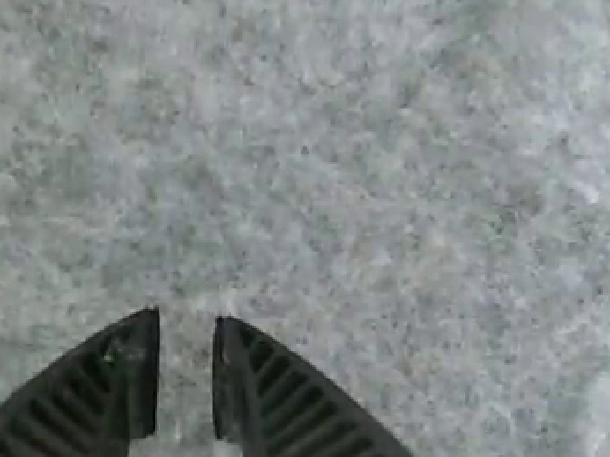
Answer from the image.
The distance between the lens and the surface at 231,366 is 4.7 inches.
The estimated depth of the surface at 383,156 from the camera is 5.8 inches.
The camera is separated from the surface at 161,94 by 5.4 inches.
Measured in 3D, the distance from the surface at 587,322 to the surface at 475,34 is 2.3 inches.
